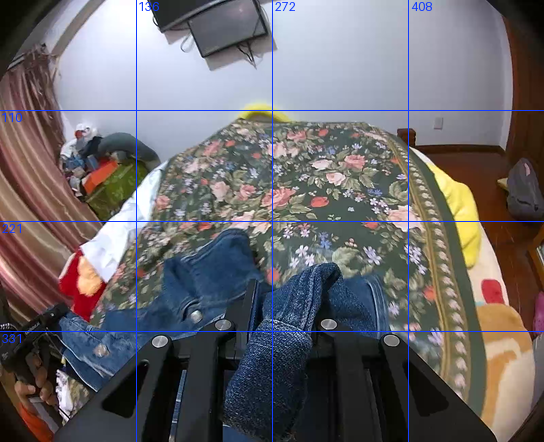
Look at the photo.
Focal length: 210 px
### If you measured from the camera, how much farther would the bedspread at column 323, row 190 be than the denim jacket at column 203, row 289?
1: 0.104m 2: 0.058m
2

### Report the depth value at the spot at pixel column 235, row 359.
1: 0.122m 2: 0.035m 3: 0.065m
3

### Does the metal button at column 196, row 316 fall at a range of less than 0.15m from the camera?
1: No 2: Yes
1

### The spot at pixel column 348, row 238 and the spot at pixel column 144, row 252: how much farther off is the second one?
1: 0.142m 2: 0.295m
1

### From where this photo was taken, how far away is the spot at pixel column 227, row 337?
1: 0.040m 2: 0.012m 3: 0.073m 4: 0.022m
3

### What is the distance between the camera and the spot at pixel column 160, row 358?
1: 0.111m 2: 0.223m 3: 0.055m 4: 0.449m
3

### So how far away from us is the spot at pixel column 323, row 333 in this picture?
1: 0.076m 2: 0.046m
1

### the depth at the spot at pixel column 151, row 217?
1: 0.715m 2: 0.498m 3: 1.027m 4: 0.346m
2

